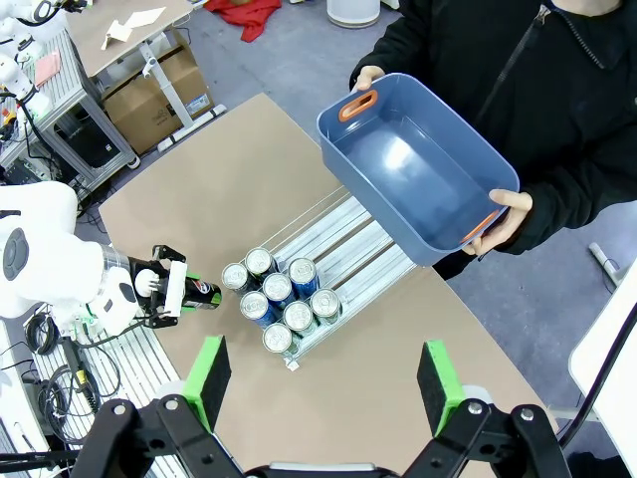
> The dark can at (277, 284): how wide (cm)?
5.2 cm
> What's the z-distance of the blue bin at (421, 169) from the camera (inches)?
23.0 in
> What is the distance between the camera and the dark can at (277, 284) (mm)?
638 mm
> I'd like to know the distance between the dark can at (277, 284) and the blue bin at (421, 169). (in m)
0.324 m
